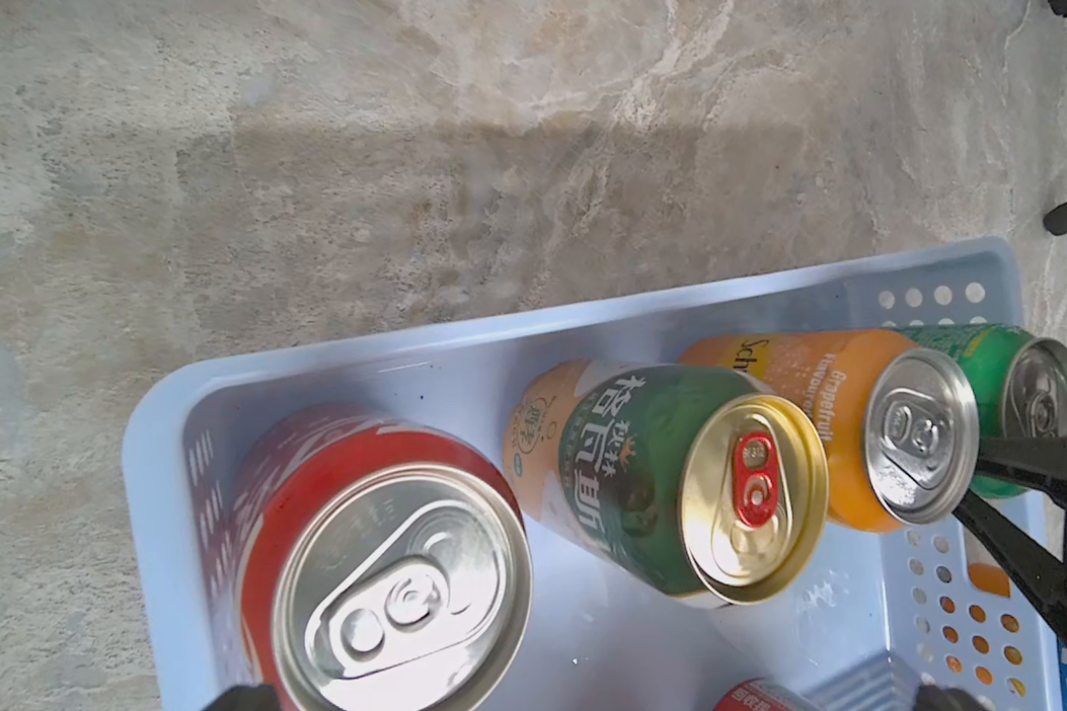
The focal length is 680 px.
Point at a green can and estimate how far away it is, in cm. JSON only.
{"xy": [1021, 369], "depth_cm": 24.3}
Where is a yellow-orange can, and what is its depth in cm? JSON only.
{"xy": [886, 394], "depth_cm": 21.0}
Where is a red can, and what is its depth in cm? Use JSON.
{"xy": [373, 521], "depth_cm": 13.7}
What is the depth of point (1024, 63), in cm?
44.8
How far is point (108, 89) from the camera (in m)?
0.208
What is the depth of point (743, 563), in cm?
18.3
